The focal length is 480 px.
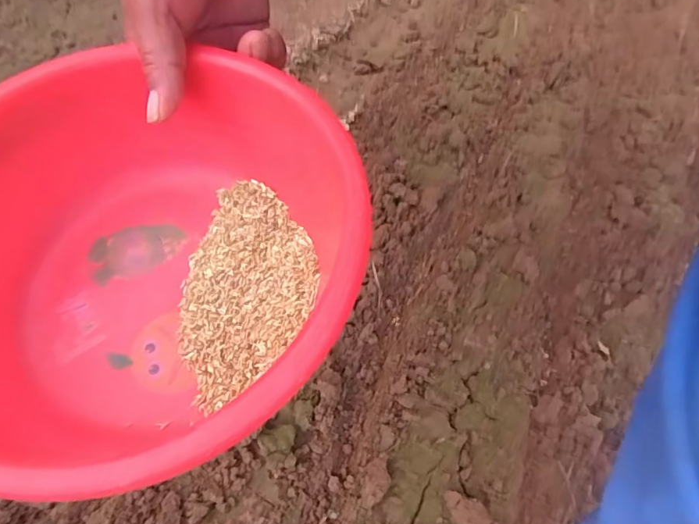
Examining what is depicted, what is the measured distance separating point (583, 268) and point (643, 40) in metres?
0.784

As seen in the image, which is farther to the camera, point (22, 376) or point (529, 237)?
point (529, 237)

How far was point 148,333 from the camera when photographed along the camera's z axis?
0.294 meters

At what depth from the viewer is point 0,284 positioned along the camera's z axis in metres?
0.283

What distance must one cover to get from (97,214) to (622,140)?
34.27 inches

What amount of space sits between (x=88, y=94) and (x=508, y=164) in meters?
0.641

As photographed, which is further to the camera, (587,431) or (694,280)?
(587,431)

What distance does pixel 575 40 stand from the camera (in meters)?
1.105

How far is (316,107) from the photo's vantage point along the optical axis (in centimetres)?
27.3

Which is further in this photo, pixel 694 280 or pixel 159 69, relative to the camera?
pixel 159 69

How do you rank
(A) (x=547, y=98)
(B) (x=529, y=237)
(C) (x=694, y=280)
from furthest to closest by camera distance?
1. (A) (x=547, y=98)
2. (B) (x=529, y=237)
3. (C) (x=694, y=280)

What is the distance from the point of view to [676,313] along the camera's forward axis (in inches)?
9.45

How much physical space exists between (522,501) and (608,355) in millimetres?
209

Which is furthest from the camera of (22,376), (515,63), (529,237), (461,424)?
(515,63)

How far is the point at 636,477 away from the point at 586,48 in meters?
1.060

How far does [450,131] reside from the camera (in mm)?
871

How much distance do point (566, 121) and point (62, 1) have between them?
1194 mm

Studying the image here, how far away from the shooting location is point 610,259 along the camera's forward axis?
670mm

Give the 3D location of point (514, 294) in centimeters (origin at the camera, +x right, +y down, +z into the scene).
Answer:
(21.3, 4.6, 64.5)

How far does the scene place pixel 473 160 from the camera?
83.5cm

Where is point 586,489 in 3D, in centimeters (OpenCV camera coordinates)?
(23.1, 22.5, 47.6)

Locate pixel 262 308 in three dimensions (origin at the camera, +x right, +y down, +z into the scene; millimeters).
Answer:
(-54, 29, 289)

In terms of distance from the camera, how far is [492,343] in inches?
23.14
